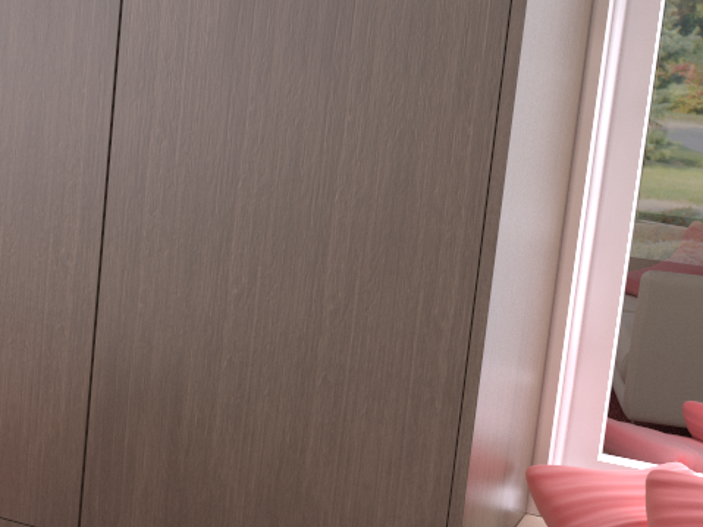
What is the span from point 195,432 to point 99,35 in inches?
28.4

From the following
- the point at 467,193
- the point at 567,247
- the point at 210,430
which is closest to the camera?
the point at 467,193

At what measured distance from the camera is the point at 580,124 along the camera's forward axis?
2617mm

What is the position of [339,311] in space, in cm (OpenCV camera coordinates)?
(-2, 8, 217)

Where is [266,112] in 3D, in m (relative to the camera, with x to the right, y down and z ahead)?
(-0.14, -0.25, 2.18)

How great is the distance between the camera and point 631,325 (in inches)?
108

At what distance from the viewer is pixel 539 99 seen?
7.31ft

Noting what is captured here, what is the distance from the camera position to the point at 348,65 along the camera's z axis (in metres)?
2.13

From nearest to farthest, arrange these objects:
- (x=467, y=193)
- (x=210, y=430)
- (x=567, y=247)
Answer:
(x=467, y=193), (x=210, y=430), (x=567, y=247)

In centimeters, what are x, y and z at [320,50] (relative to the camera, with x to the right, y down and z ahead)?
(-5, -35, 214)

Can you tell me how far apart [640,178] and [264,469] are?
1009mm

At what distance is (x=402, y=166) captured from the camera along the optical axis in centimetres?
212

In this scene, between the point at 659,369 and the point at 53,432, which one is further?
the point at 659,369

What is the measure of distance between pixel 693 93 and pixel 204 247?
1058mm

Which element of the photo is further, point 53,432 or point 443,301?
point 53,432

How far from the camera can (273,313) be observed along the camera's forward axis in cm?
221

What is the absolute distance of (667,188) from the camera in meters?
2.69

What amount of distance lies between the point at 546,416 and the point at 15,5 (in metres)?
1.32

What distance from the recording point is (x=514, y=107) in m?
2.05

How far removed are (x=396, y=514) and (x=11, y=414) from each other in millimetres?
761

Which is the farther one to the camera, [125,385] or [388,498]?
[125,385]

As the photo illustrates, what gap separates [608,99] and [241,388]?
0.97 meters

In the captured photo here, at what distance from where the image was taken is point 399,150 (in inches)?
83.2
